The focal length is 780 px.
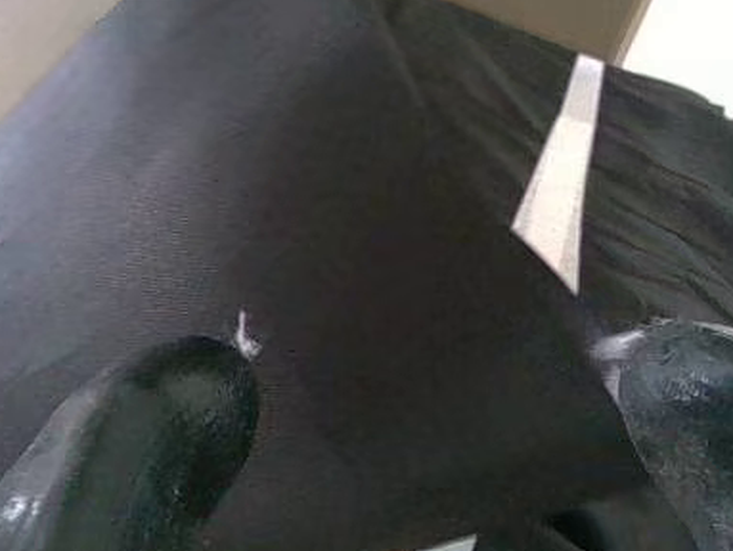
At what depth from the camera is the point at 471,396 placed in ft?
0.37

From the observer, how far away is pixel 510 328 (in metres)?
0.11

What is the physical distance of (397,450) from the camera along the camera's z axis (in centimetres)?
11.4

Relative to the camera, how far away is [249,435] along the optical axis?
0.337 feet

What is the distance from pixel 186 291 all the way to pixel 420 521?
2.03 inches

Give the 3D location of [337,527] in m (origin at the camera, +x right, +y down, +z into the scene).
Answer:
(-0.004, 0.037, 0.113)

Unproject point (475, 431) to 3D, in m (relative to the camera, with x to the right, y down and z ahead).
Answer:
(0.016, 0.023, 0.112)

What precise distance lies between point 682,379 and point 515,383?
1.18 inches

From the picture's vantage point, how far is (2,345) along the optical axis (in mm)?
141

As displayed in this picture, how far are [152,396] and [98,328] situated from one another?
0.06 meters

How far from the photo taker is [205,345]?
98 millimetres

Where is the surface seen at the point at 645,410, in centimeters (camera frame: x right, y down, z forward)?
(3.4, 1.6, 9.3)

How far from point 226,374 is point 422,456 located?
0.04m

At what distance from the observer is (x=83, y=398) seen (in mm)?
77

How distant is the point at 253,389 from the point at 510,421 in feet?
0.12

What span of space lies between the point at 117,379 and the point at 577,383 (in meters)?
0.06

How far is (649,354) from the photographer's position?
9.3cm

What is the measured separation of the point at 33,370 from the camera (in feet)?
0.44
